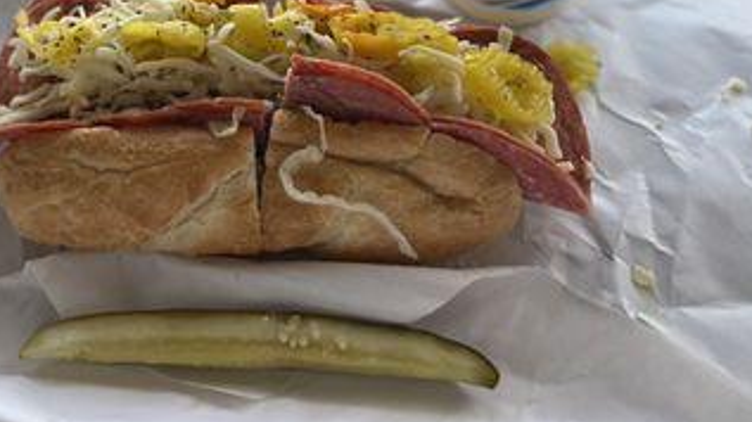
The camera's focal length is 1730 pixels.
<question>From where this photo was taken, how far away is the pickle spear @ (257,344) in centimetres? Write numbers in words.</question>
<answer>fifty-four centimetres</answer>
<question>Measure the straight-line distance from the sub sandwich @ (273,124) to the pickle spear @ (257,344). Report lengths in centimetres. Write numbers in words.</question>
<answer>seven centimetres</answer>
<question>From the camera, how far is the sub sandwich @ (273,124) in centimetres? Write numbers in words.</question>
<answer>fifty-four centimetres</answer>
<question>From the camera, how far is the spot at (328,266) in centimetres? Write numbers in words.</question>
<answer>fifty-five centimetres</answer>
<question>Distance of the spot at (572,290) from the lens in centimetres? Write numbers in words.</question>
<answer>fifty-five centimetres</answer>
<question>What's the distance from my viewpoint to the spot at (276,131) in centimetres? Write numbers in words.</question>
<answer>fifty-four centimetres</answer>
